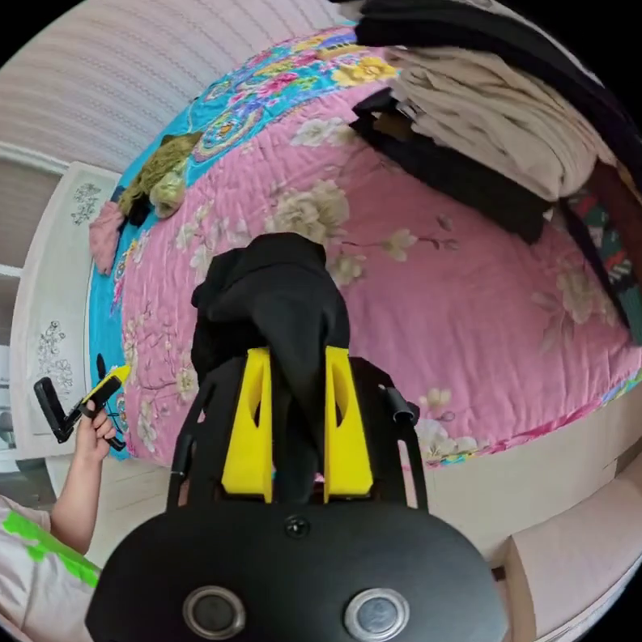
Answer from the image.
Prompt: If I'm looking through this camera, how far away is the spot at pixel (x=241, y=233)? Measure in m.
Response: 0.484 meters

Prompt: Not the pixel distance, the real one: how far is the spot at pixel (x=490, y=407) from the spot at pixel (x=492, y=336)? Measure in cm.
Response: 9.6 centimeters

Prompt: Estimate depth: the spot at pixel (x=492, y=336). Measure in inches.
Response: 10.4 inches

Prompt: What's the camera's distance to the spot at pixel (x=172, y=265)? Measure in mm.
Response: 563 millimeters

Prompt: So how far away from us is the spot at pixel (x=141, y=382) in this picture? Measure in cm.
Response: 55.2 centimeters

